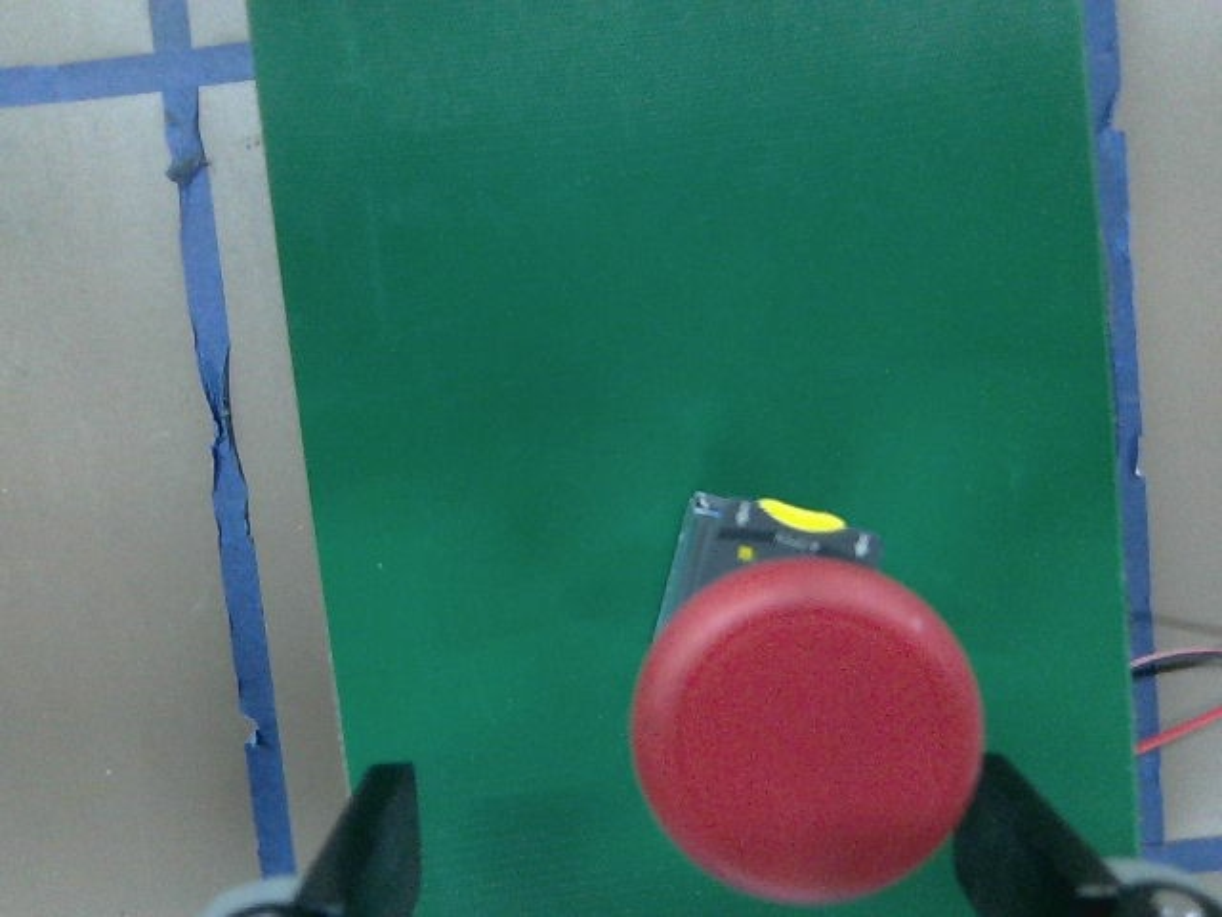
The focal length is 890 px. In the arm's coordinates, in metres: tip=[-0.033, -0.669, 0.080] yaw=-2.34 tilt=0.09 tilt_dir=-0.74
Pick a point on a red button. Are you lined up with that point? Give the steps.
Red button: at (808, 726)
Spot straight below the gripper: (680, 778)
Error right in the image ≈ 0.017 m
Error up in the image ≈ 0.020 m
Image right, in the arm's axes = (cos(yaw), sin(yaw)) = (cos(-2.34), sin(-2.34)) = (-0.696, -0.718)
Image up, in the arm's axes = (-sin(yaw), cos(yaw)) = (0.718, -0.696)
Move = error right × image right + error up × image up = 0.017 × (-0.696, -0.718) + 0.020 × (0.718, -0.696) = (0.003, -0.026) m
Goal = tip + move = (-0.033, -0.669) + (0.003, -0.026) = (-0.030, -0.695) m
Length of the move = √(0.003² + (-0.026)²) = 0.026 m
Lined up (within 0.02 m)? 0.026 ≥ 0.02, so no
